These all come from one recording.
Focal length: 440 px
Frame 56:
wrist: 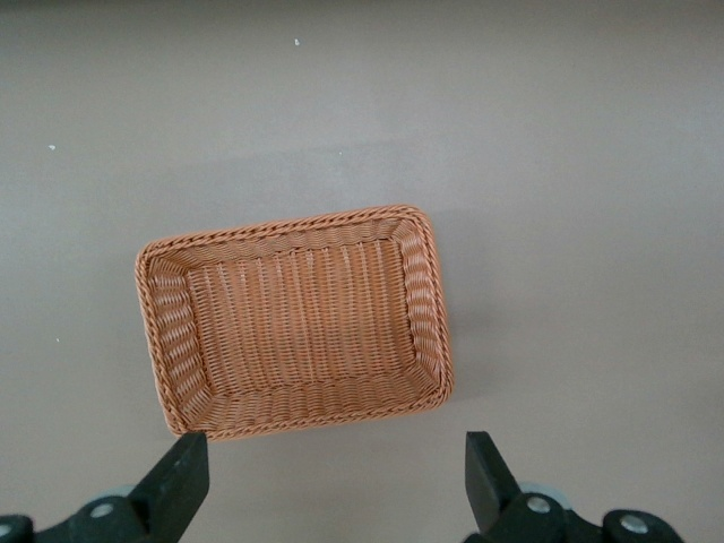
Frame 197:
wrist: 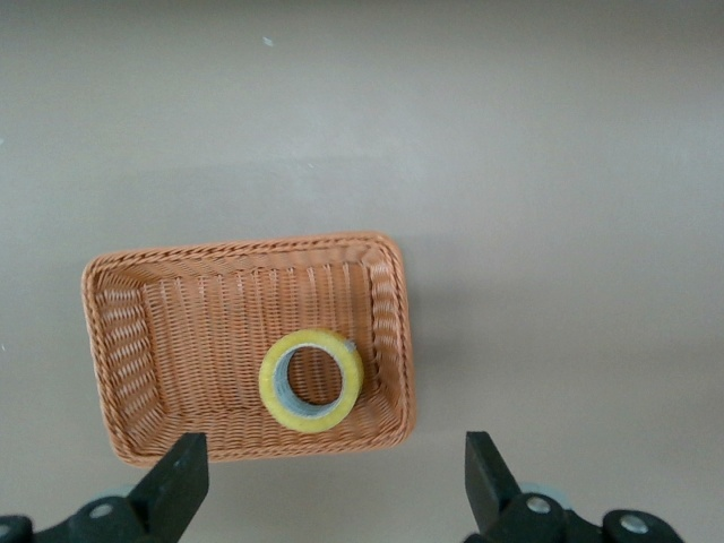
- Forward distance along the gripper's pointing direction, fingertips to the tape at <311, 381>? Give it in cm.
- 36.7 cm.
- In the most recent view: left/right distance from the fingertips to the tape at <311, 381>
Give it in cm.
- Left by 5.6 cm.
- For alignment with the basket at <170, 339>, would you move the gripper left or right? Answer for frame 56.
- Left.
